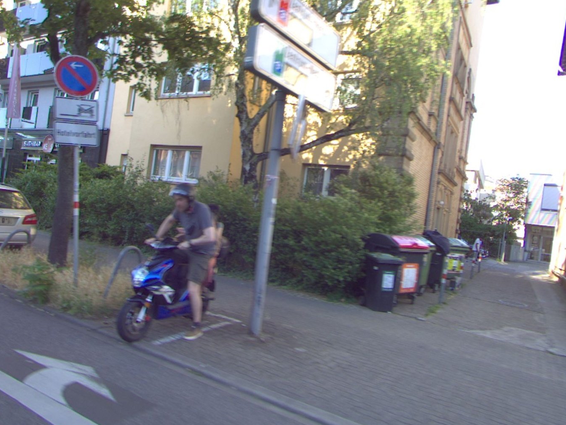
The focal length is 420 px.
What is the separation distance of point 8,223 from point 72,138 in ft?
12.1

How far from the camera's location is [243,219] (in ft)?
31.6

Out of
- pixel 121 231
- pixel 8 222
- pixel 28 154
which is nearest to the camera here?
pixel 8 222

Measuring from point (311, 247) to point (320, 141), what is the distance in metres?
4.18

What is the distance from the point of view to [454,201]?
22448 mm

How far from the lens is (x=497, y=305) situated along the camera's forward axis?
1079 cm

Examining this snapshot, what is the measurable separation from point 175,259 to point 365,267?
474 centimetres

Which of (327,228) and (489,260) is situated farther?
(489,260)

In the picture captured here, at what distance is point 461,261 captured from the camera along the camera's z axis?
12.7 metres

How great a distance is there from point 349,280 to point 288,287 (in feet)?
5.17

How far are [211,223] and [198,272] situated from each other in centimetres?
62

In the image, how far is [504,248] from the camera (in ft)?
112

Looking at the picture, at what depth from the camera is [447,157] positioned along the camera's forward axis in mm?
18145

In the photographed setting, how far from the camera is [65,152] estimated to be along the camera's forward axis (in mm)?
6349

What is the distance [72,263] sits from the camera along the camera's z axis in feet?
23.4

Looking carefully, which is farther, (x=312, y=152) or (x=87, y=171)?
(x=87, y=171)

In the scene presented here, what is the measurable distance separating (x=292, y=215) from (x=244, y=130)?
3918 millimetres

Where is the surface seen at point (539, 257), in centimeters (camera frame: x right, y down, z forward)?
(2341, 395, 3884)

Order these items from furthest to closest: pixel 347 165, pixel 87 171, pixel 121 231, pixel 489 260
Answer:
pixel 489 260 > pixel 87 171 > pixel 347 165 > pixel 121 231

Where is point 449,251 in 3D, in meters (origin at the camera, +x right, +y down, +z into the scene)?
(4.33, 0.99, 11.01)

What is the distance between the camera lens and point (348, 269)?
8.23 meters

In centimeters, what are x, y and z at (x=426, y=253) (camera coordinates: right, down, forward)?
(316, 87, 927)

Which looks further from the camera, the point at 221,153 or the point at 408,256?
the point at 221,153
